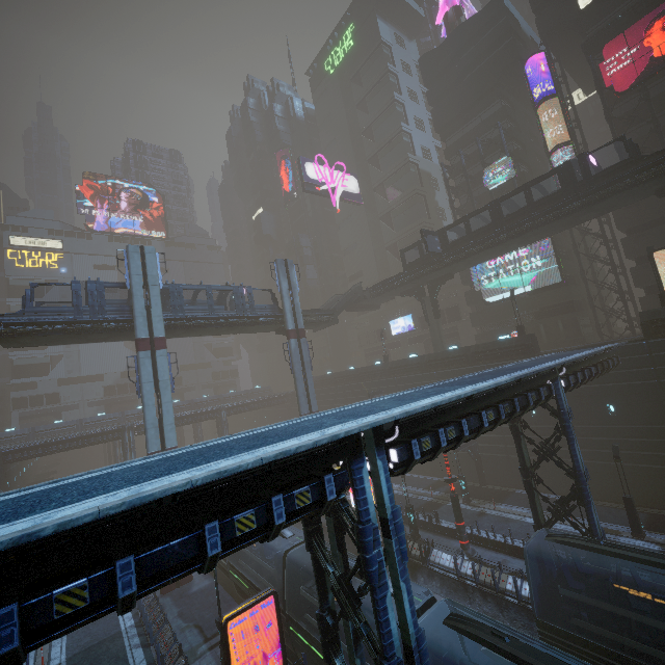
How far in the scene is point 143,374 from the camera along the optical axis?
2644cm

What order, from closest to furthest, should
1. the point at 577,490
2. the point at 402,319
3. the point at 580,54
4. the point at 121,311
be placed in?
the point at 577,490 < the point at 121,311 < the point at 580,54 < the point at 402,319

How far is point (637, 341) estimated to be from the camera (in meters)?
24.5

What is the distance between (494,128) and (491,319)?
2319cm

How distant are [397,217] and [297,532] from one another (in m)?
51.6

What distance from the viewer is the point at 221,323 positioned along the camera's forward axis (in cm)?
3278

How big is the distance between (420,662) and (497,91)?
54.4 meters

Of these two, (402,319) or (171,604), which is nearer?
(171,604)

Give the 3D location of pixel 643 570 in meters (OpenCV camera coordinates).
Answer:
(17.08, 13.09, 18.25)

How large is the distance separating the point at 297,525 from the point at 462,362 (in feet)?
79.1

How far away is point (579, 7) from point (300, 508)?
52.4 metres

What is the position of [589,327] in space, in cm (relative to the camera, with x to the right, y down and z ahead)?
(2900, -53, 3750)

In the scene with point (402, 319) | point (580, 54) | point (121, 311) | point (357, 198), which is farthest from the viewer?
point (357, 198)

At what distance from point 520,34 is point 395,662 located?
5950 centimetres

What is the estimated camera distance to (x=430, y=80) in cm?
4803

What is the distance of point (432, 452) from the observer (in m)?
10.5

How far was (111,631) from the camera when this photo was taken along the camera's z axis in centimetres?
2133

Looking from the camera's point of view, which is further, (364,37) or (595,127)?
(595,127)

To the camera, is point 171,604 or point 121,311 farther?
point 121,311

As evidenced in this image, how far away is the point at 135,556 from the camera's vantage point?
5371mm

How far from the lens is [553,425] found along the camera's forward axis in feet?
94.6

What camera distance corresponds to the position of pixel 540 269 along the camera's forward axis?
125 ft

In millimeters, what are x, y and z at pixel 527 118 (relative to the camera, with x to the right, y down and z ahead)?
(27576, -30223, 47062)
